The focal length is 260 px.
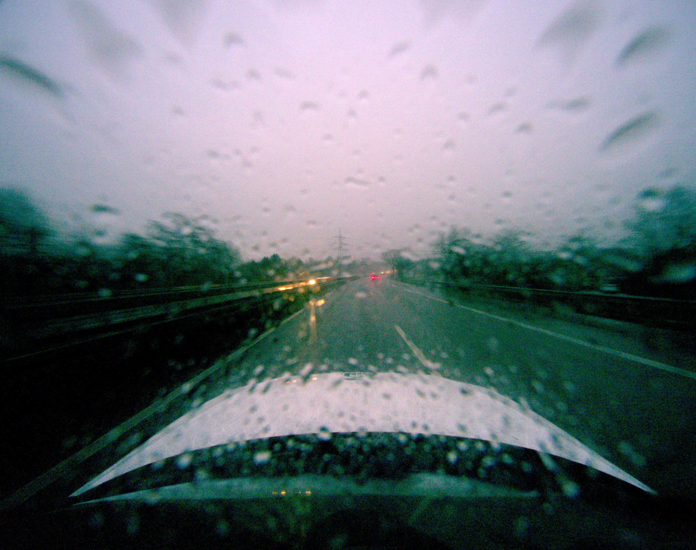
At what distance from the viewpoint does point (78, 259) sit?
19.7m

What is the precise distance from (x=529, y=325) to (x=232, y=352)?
7958mm

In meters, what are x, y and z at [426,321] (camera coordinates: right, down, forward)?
(2.35, 1.53, 8.38)

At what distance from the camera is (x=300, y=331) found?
700 cm

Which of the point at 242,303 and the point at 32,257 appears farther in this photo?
the point at 32,257

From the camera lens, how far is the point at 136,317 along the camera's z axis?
17.1 ft

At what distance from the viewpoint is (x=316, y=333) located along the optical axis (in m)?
6.80

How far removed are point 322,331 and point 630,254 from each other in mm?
14482

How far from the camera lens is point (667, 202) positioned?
1105cm

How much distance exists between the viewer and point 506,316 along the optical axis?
926 centimetres

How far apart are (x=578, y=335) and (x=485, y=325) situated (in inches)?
83.1

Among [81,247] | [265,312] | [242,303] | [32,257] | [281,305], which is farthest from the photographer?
[81,247]

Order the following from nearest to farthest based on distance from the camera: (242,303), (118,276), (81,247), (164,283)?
(242,303), (81,247), (118,276), (164,283)

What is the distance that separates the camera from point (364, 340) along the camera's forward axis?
20.4ft

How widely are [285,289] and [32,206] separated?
60.6 feet

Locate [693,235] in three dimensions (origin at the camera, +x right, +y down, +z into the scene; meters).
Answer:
(13.05, -1.44, 9.96)

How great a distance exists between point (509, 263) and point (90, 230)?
4142 cm

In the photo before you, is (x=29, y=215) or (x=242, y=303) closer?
(x=242, y=303)

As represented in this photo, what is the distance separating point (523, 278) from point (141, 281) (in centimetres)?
3503

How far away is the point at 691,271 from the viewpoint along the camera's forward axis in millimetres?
10539

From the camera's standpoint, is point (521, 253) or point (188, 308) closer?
point (188, 308)

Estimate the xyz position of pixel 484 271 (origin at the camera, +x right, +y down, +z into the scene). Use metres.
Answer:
(15.01, -0.25, 29.75)

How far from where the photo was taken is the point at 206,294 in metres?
6.39
